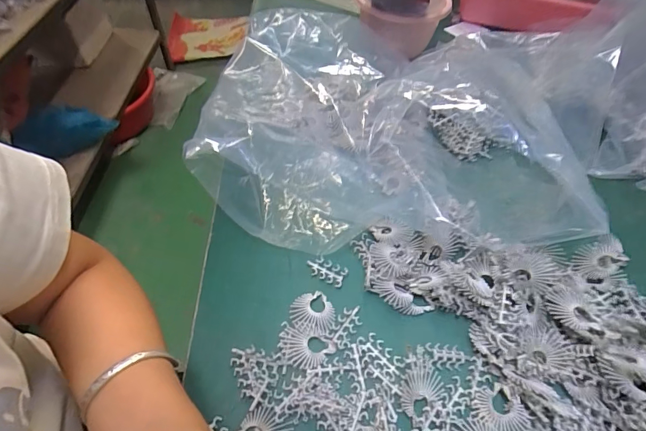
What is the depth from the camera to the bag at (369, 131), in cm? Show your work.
Edge pixels: (185, 144), (598, 144)
Actual span across the line of sight ≈ 49.7 cm
Span in pixels = 598 - 185 = 413 px
Focal length ≈ 390 px
Depth = focal length × actual span / span in pixels = 390 × 49.7 / 413 = 46.9 cm
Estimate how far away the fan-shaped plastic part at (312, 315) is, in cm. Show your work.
Edge pixels: (288, 313), (335, 314)
Actual span across the line of sight ≈ 4.2 cm
Span in pixels = √((335 - 288)² + (314 - 313)²) = 47 px
Depth = focal length × actual span / span in pixels = 390 × 4.2 / 47 = 34.9 cm
